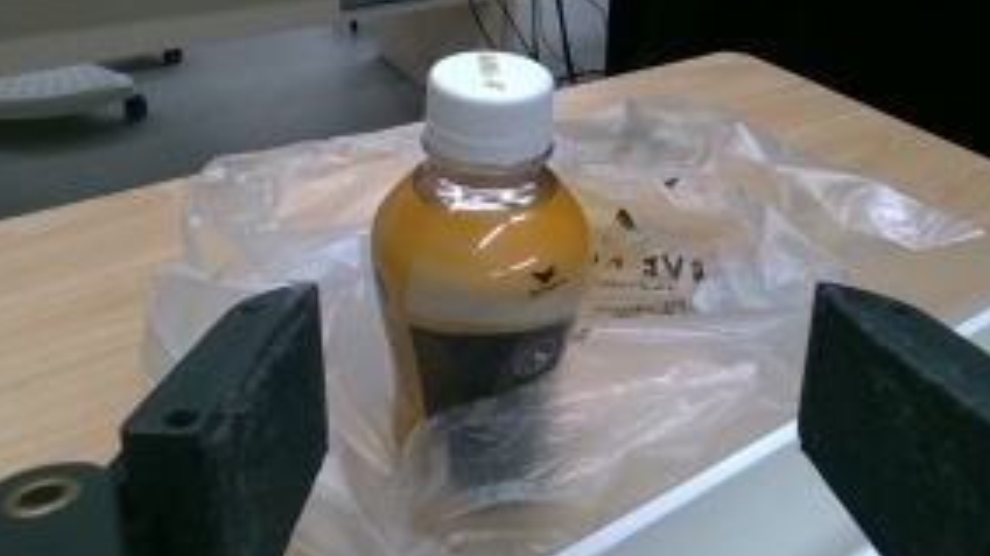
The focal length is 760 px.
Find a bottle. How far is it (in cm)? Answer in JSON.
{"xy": [481, 236], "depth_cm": 18.0}
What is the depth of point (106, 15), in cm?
124.5
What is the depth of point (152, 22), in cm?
128.9
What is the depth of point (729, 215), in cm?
35.7
